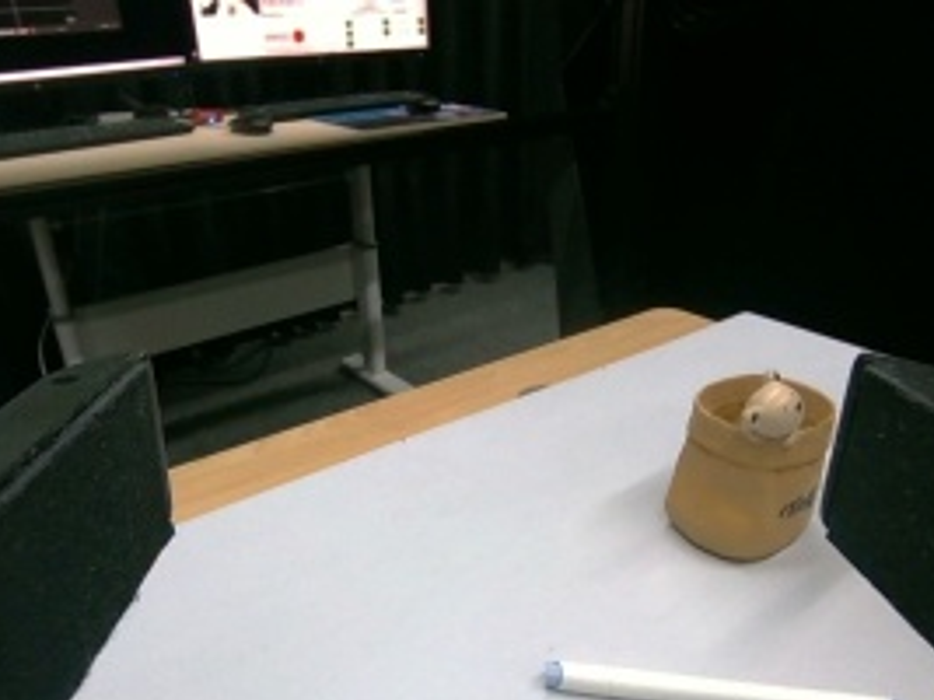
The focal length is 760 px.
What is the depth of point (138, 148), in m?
1.322
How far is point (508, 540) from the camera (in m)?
0.442
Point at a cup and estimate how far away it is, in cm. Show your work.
Location: (750, 474)
Endpoints: (721, 558), (779, 374)
Size in the image = √((779 - 721)² + (558 - 374)²) = 193 px
True size ≈ 10.4 cm
Depth = focal length · true size / size in the image = 760 · 10.4 / 193 = 41.0 cm
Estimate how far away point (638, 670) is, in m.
0.350
